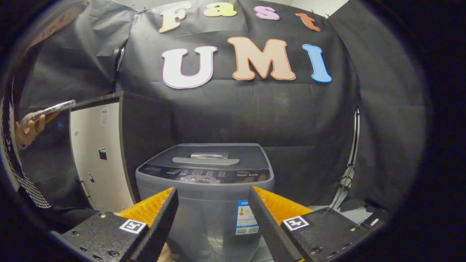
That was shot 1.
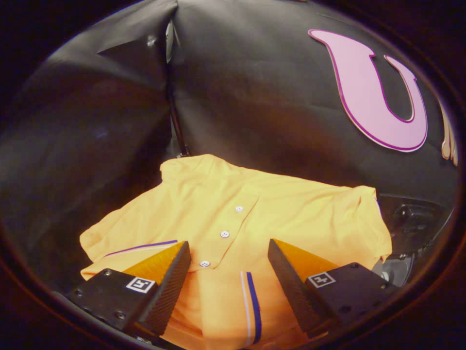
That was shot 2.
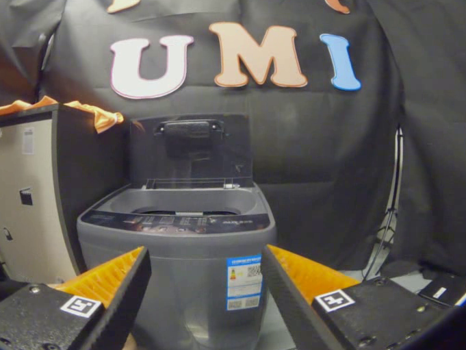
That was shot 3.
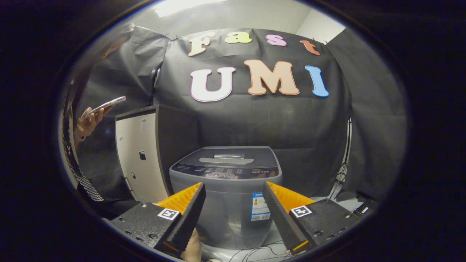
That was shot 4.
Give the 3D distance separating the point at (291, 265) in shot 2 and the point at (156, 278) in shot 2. ~3.5 inches
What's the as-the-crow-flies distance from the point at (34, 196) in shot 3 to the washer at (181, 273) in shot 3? ~15.5 inches
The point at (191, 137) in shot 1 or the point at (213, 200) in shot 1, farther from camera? the point at (191, 137) in shot 1
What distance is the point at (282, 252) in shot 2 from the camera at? ~4.2 inches
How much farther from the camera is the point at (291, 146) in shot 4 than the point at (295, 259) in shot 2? 12.3 inches
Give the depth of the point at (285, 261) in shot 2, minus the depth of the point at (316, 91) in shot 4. -11.1 inches
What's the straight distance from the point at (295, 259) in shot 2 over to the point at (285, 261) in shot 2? ~0.3 inches
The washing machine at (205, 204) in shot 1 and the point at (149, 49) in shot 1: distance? ~22.5 inches
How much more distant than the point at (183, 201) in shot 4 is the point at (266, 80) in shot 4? ~12.3 inches
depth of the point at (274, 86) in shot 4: ~15.6 inches
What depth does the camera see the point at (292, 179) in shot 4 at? ~16.1 inches
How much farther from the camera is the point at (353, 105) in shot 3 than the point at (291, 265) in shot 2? 30.4 inches
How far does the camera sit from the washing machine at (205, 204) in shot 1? ~8.3 inches
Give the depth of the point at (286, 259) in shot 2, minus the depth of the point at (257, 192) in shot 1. -1.5 inches
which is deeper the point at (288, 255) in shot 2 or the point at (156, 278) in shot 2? the point at (288, 255) in shot 2
